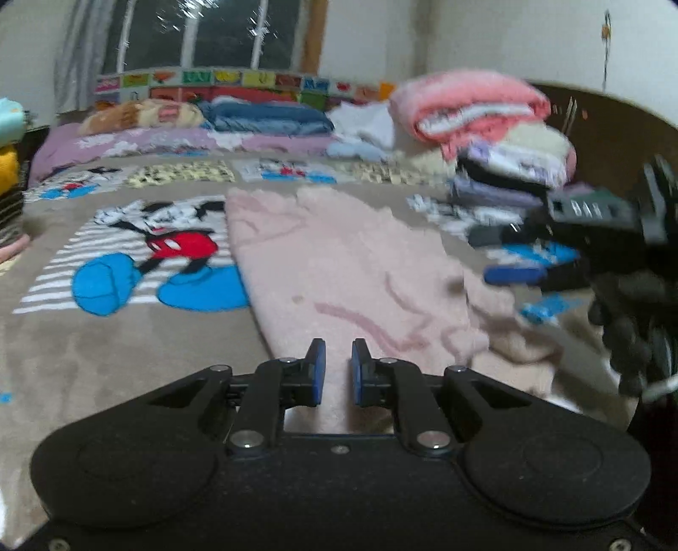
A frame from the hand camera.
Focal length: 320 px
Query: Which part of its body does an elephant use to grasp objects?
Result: An elephant grasps objects with its trunk.
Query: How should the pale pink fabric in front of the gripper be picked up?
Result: Gently pinch an edge and lift.
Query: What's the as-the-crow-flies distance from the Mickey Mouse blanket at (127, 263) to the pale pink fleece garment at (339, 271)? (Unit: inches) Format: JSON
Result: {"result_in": 9}
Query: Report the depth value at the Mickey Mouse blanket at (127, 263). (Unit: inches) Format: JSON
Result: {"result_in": 11}
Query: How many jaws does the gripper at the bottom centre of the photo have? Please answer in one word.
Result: Two
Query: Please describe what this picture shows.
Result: A black two-jawed gripper faces a pale pink piece of fabric spread on a bed with a cartoon-patterned cover, with piles of folded textiles and a window behind it.
